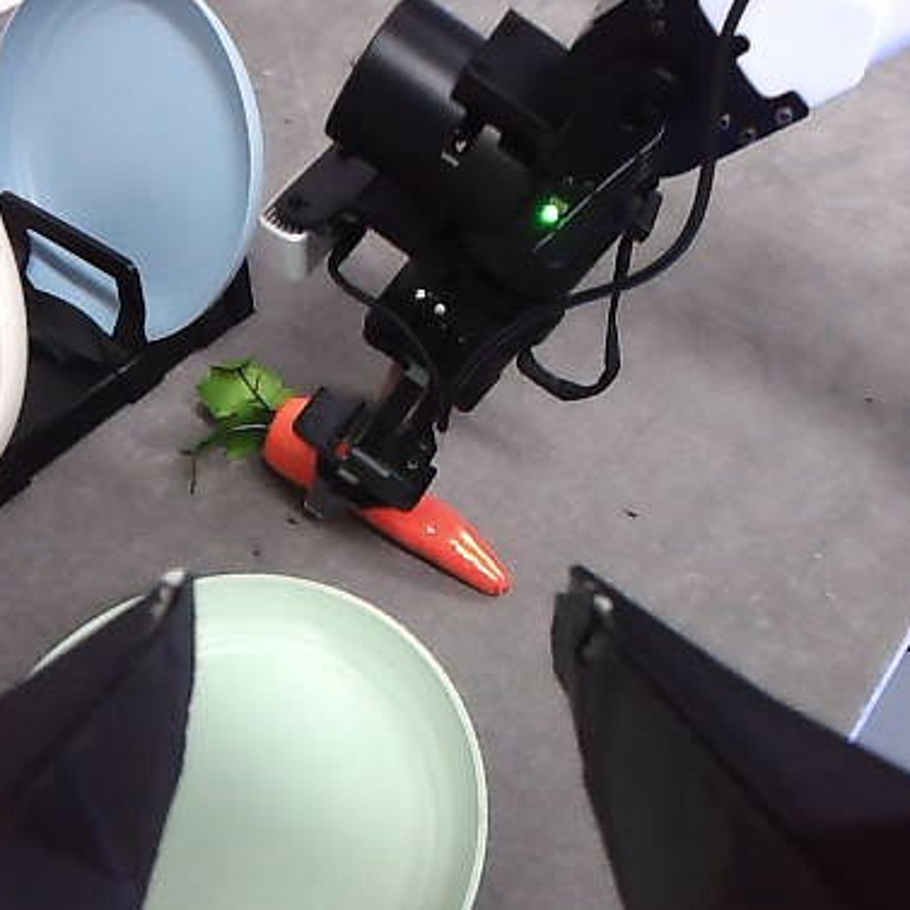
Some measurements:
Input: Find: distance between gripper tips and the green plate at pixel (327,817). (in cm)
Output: 32.6cm
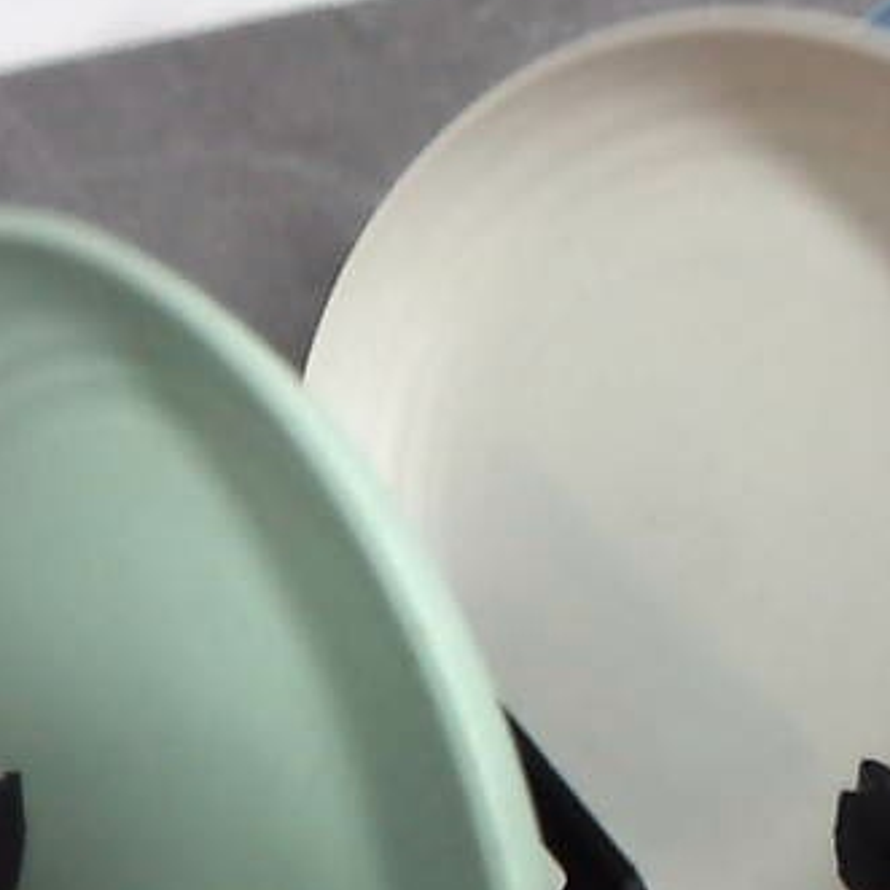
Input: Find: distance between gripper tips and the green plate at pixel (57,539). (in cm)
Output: 7.4cm
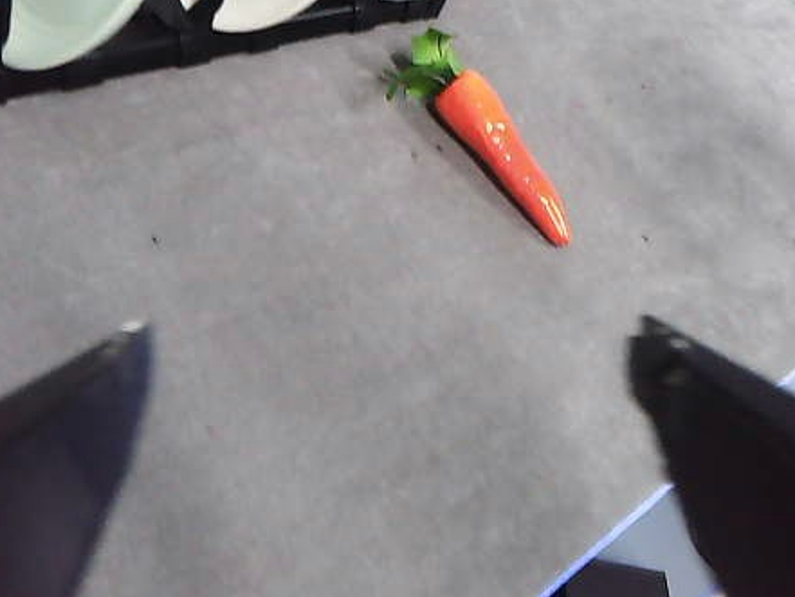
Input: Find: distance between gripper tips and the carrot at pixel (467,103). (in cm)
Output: 44.3cm
